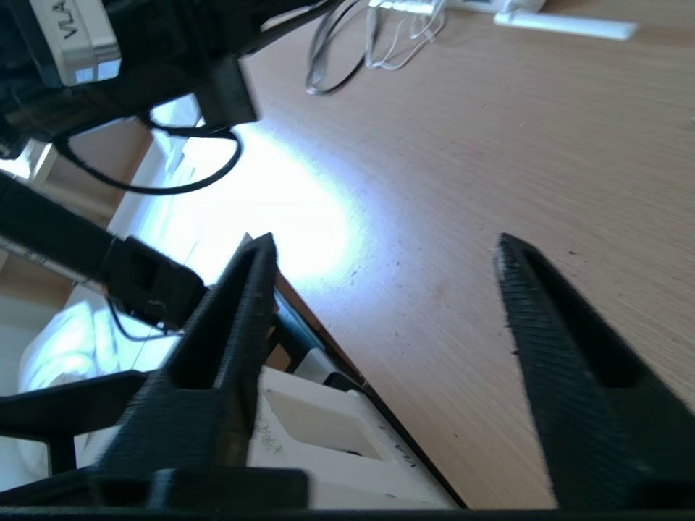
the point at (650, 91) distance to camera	39.8 cm
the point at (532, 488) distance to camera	36.4 cm
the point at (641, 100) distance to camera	40.2 cm
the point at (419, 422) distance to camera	45.7 cm
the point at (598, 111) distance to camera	42.7 cm
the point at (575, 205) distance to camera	41.5 cm
